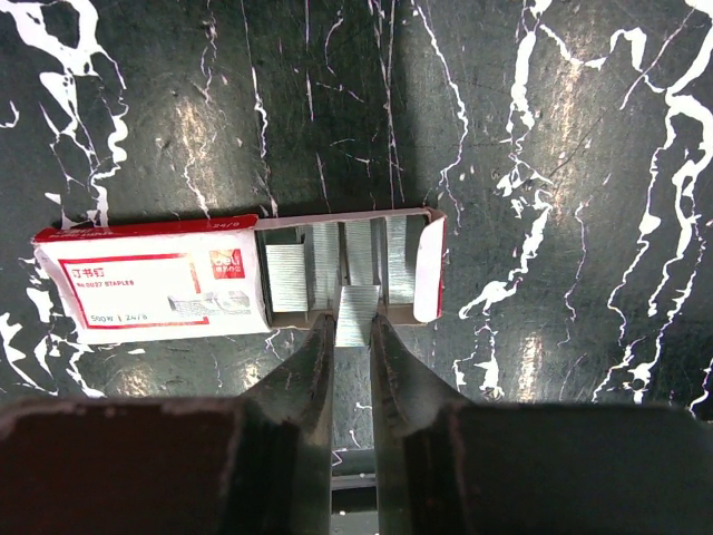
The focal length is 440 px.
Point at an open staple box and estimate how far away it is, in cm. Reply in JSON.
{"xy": [157, 282], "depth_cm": 13.8}
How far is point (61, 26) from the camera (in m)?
0.11
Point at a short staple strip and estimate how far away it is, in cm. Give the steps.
Location: (357, 315)
Edge pixels: (351, 347), (361, 285)
Span in the image = sqrt((361 - 351)^2 + (347 - 285)^2) = 63 px
Real span ≈ 2.1 cm
Depth = focal length * real span / span in the image = 440 * 2.1 / 63 = 14.7 cm
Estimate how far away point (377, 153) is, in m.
0.13
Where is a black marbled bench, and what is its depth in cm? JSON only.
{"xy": [535, 134], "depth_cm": 13.3}
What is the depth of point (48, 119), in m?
0.12
